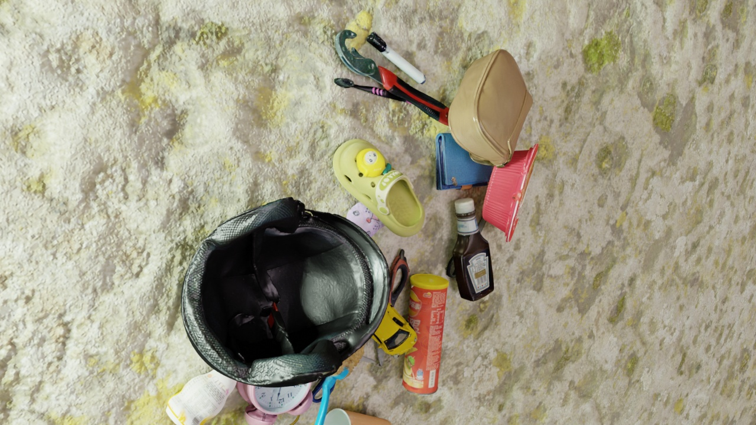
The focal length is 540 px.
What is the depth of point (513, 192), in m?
0.993
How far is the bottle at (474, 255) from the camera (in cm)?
104.0
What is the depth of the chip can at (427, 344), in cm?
100.8
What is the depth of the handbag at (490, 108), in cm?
97.1
